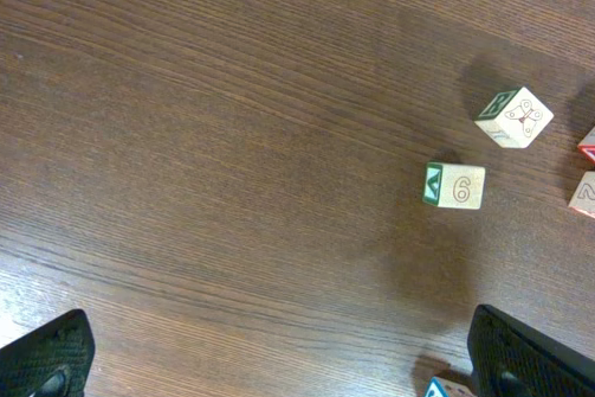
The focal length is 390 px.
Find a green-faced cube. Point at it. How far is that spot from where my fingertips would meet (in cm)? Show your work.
Where the fingertips would meet: pixel (279, 330), depth ≈ 9.5 cm
Green-faced cube: pixel (515, 116), depth ≈ 26.1 cm
Forward = object depth - fingertip depth = 26.1 - 9.5 = 16.6 cm
Right of the fingertips ≈ 15.9 cm
Down from the fingertips ≈ -8.7 cm
Distance = √(forward² + right² + down²) = √(16.6² + 15.9² + (-8.7)²) = 24.6 cm
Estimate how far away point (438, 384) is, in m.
0.312
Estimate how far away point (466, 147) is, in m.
0.296
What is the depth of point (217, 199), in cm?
29.6
